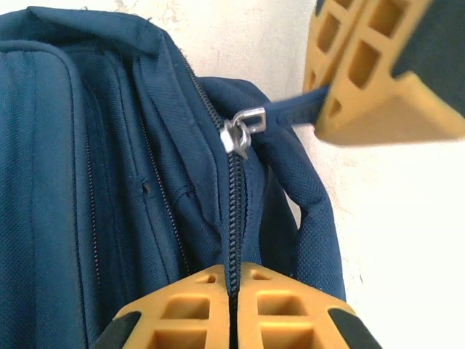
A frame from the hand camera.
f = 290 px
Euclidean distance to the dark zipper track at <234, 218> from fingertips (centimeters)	2.4
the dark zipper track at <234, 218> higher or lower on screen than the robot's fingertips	higher
